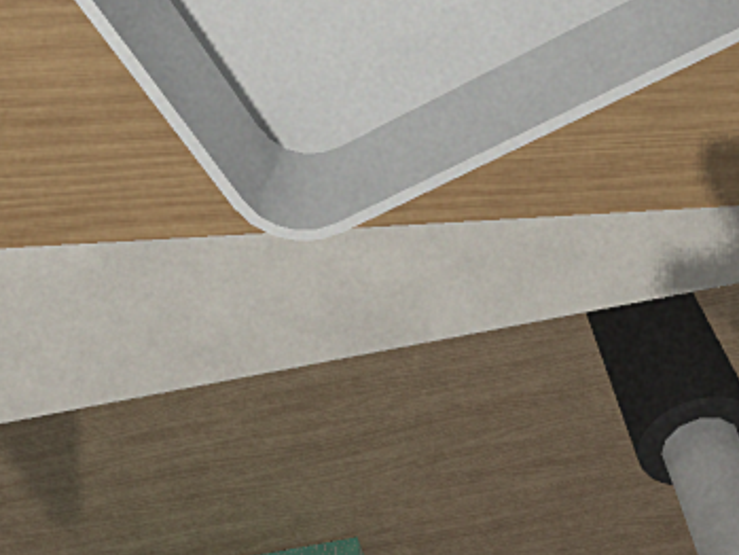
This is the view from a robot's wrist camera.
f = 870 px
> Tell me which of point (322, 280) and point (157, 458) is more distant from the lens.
I think point (157, 458).
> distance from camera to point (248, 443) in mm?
The camera is 1687 mm from point (248, 443).
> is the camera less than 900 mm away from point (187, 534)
No.
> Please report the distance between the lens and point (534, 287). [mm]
About 541 mm.
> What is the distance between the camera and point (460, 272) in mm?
Looks like 534 mm.
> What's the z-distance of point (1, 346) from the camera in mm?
It's roughly 561 mm from the lens.
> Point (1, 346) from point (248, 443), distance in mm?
Roughly 1160 mm in a straight line.
